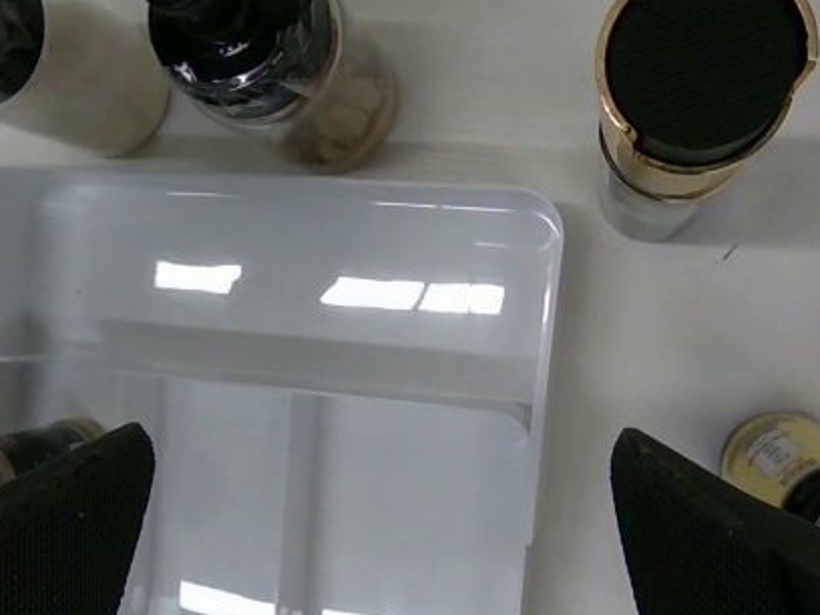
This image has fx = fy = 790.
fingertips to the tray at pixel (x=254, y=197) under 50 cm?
Yes
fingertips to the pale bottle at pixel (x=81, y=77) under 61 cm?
Yes
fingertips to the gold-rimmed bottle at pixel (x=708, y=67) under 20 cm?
Yes
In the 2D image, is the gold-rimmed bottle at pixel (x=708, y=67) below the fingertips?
No
